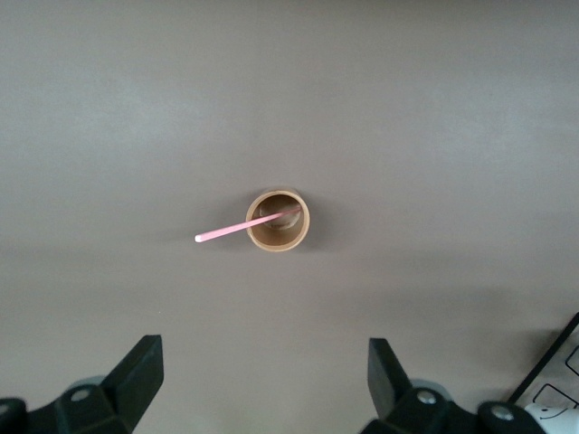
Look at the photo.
Lateral alignment with the pink chopstick at <213, 234>: which direction should the gripper move?

left

Is the tan cup at <270, 232> too far for the gripper's fingertips, given they can travel 11 inches at most? (Y/N)

Y

